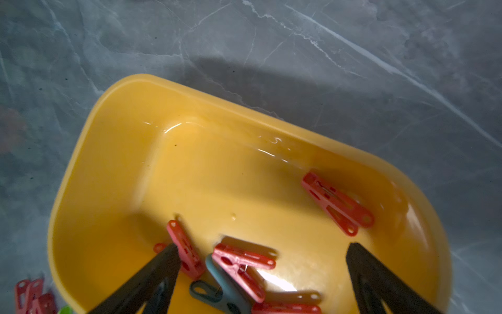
Q: In the camera image, which way does the gripper travel when it goes straight from the red clothespin at pixel (349, 214) over to the end clothespin at pixel (227, 299): left or right?
A: Left
Q: In OpenGL-style texture coordinates with v = 0 at the bottom of the image, which has the smaller v, the end clothespin at pixel (227, 299) or the red clothespin at pixel (349, 214)?
A: The end clothespin
Q: In a 1x2 grid whose cells are indexed by decreasing x, which cell contains the red clothespin at pixel (349, 214), column 1 or column 0?
A: Column 0
